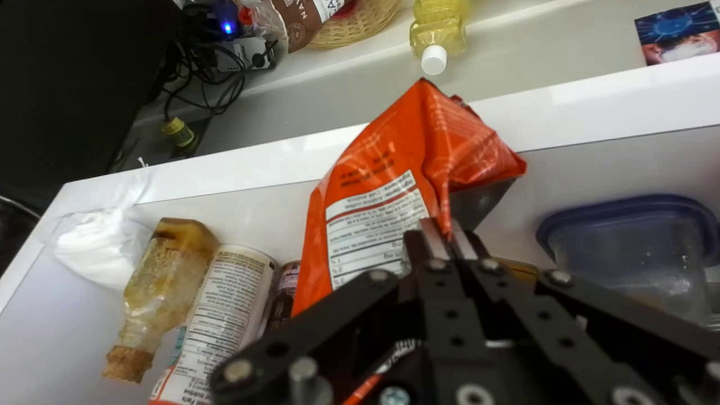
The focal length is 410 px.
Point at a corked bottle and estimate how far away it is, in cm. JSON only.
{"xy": [163, 281], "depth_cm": 30.9}
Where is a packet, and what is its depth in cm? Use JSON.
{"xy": [349, 185], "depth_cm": 18.4}
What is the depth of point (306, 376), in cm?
8.6
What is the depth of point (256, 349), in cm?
9.2
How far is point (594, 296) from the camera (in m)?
0.11
